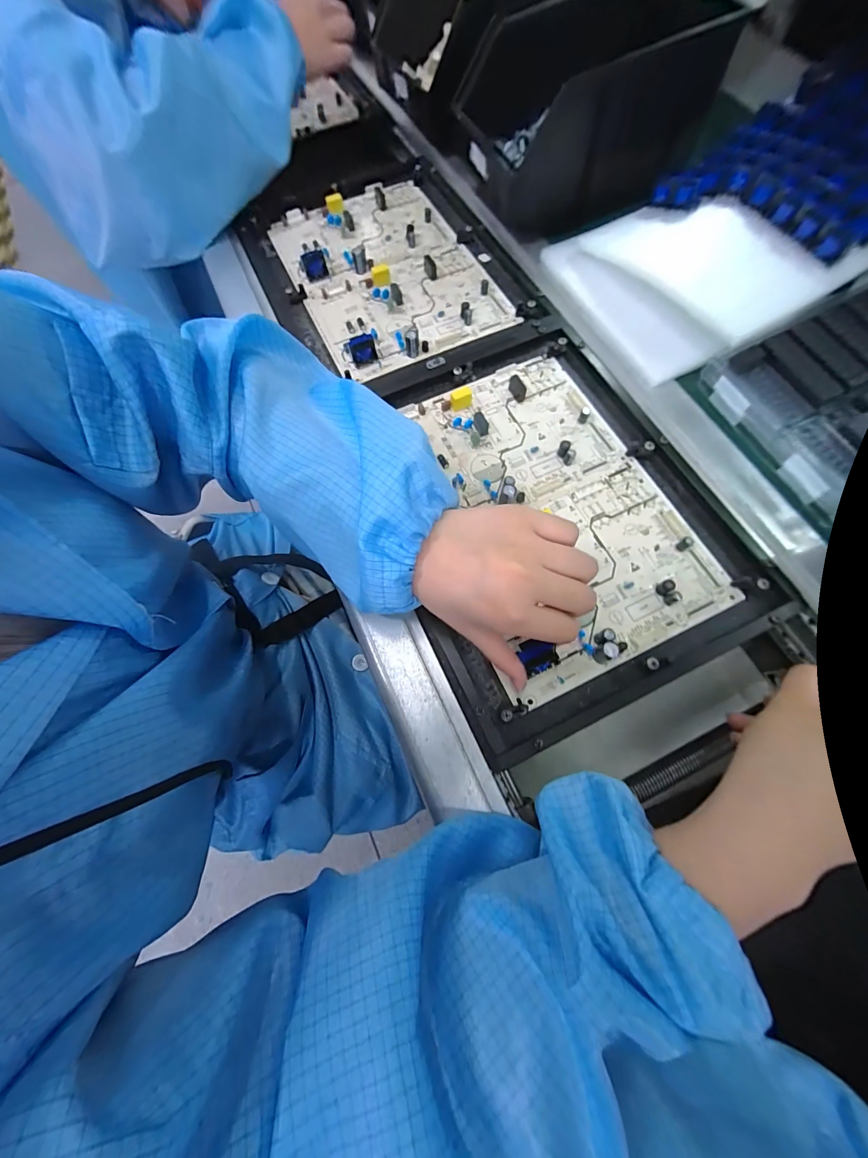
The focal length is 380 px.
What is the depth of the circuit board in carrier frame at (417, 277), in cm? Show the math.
Edges: (237, 231), (558, 330)
Physical span ≈ 38.3 cm
Apparent span = √((558 - 237)² + (330 - 231)²) = 336 px
Depth = focal length × physical span / apparent span = 380 × 38.3 / 336 = 43.3 cm
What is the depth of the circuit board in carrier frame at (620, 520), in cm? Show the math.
Edges: (461, 350), (646, 697)
Physical span ≈ 32.9 cm
Apparent span = √((646 - 461)² + (697 - 350)²) = 393 px
Depth = focal length × physical span / apparent span = 380 × 32.9 / 393 = 31.8 cm
